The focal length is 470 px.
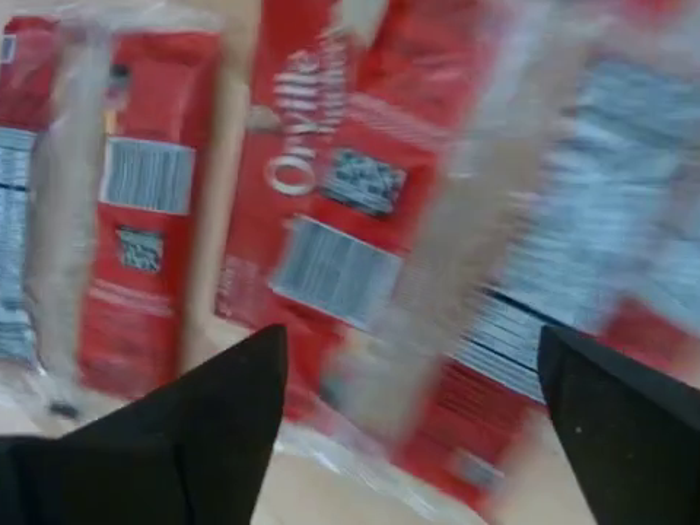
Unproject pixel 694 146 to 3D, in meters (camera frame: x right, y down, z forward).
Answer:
(0.105, -0.035, 0.139)

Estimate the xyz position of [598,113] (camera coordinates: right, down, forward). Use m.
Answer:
(0.078, -0.047, 0.145)

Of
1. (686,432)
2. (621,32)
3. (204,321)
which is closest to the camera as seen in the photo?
(686,432)

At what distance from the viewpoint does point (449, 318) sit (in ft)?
0.554

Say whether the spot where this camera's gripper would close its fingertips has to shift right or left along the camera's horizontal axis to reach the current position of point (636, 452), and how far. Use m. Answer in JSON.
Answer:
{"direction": "right", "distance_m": 0.030}

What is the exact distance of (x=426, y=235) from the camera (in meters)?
0.168

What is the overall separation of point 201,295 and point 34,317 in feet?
0.266

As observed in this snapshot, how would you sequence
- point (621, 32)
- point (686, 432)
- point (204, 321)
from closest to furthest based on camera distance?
point (686, 432)
point (621, 32)
point (204, 321)

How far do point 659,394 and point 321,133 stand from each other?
0.138 m

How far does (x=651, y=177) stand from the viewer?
144 millimetres

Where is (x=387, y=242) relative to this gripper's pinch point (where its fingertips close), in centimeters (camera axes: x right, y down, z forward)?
(-0.1, -2.6, 6.3)

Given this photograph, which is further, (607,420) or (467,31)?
(467,31)

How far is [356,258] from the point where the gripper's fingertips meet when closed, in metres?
0.070

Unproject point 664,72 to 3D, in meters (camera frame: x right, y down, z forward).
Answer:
(0.096, -0.058, 0.139)

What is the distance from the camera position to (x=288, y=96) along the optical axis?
0.177 metres

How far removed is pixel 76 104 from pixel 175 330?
0.348 ft

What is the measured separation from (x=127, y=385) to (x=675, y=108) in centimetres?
23.4

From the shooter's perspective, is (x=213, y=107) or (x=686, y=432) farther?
(x=213, y=107)

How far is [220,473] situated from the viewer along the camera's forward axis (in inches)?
2.72

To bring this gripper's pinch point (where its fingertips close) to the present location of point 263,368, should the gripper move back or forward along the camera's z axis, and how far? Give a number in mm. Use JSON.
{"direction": "back", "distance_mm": 23}

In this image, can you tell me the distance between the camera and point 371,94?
168 mm

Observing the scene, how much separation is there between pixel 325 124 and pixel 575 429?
0.130 m

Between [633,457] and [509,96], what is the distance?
12.1 cm

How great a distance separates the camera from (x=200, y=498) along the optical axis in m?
0.063

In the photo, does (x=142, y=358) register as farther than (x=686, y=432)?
Yes

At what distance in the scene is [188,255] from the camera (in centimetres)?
20.0

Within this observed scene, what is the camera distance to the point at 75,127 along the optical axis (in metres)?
0.206
